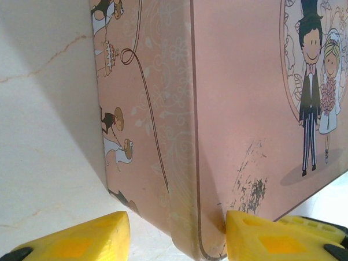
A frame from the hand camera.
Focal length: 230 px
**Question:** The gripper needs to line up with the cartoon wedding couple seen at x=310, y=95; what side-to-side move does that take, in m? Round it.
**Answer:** 0.08 m right

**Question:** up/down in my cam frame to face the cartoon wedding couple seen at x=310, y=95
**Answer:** up

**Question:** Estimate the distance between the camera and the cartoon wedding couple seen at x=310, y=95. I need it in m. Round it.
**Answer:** around 0.14 m

